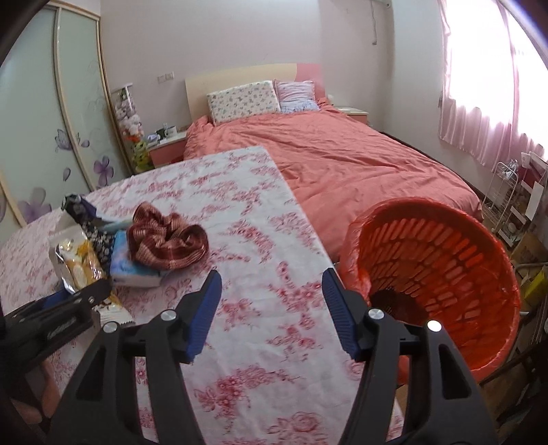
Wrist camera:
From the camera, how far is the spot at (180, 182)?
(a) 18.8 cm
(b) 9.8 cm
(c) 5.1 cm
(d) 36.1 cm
(d)
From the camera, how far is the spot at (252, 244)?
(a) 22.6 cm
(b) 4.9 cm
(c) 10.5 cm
(a)
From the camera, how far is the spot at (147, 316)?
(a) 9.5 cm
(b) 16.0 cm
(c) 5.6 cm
(b)
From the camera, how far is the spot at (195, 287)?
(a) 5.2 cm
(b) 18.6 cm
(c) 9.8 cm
(b)
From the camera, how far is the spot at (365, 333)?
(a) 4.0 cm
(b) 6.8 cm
(b)
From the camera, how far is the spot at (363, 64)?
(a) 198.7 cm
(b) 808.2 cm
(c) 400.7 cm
(a)
